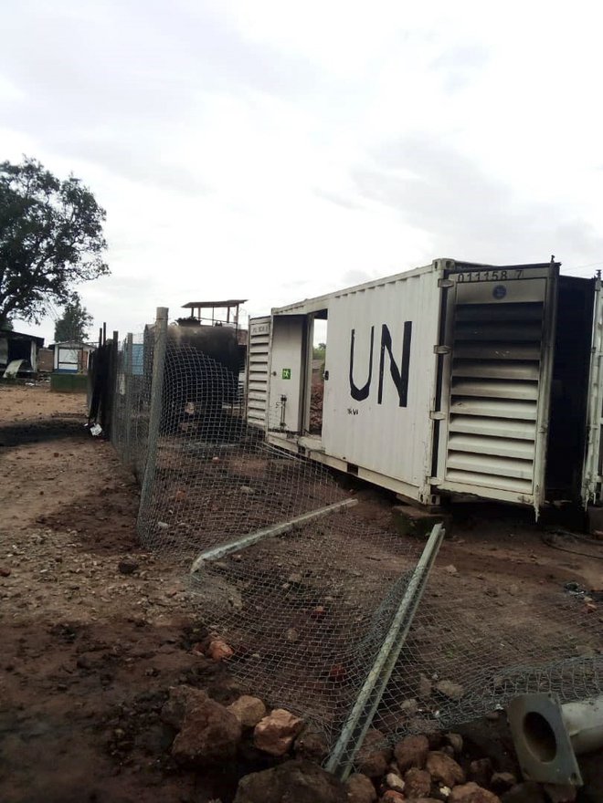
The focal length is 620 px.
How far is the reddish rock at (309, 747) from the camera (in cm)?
270.3
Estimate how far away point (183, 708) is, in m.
2.84
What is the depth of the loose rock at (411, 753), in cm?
270.9
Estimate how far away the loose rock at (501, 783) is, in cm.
264.1
